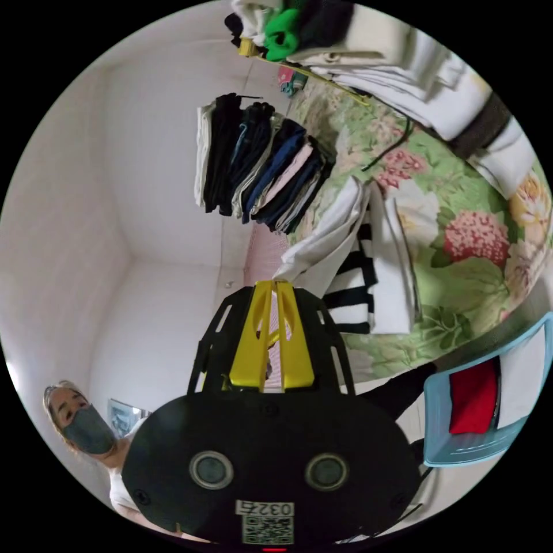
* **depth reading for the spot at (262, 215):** 515 millimeters.
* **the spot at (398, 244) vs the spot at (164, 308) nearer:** The spot at (398, 244).
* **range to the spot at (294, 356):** 67 millimeters.
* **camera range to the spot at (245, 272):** 2192 millimeters.
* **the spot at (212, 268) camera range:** 2192 millimeters.
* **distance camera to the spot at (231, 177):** 375 millimeters.
